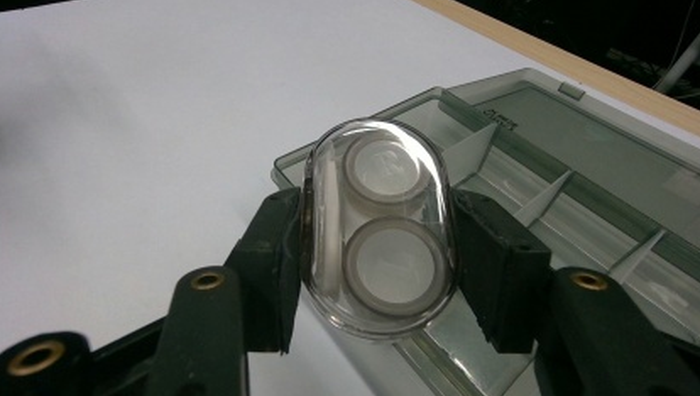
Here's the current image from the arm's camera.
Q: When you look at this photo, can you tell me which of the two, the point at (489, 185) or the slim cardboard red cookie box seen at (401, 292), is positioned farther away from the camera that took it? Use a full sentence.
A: I don't see any slim cardboard red cookie box in this image.
